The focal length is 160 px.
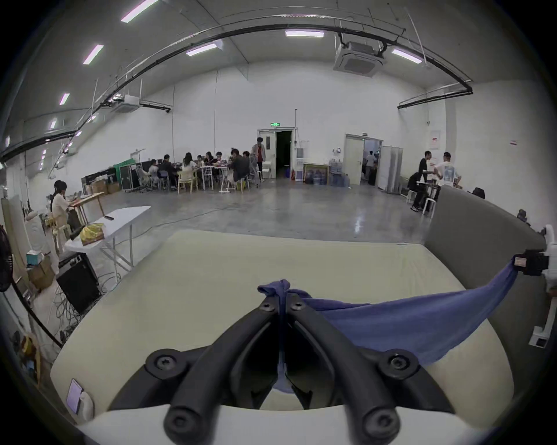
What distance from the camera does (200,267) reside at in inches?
31.12

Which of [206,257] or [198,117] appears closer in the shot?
[206,257]

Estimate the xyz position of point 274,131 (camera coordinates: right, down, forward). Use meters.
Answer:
(-0.169, -3.686, 5.998)

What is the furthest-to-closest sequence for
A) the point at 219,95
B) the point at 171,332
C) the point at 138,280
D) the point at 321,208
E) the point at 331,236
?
the point at 219,95 → the point at 321,208 → the point at 331,236 → the point at 138,280 → the point at 171,332

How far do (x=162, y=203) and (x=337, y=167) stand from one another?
5953 millimetres

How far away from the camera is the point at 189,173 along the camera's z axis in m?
4.289

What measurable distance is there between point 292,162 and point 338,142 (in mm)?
2063

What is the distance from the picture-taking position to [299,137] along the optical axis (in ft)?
19.481

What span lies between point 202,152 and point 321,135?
5.187 metres

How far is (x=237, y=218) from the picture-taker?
277.6 cm

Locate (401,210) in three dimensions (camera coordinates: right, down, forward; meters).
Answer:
(3.263, -0.347, 3.628)

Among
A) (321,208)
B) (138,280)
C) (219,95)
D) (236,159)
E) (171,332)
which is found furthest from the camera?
(219,95)

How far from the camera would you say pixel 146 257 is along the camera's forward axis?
80.5 cm

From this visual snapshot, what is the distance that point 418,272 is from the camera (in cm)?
71.1

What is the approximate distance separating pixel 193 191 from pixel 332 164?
5.053m

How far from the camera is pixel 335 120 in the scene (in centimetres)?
547.0

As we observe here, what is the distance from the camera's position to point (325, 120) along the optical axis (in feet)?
18.169

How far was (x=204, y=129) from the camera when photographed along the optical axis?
6.073 meters

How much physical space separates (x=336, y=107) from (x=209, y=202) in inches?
232.61

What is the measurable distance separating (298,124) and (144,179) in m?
6.394

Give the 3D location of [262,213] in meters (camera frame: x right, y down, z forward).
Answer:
(-0.289, -0.174, 3.003)

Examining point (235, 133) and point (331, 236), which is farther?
point (235, 133)

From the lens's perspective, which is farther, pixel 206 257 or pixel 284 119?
pixel 284 119
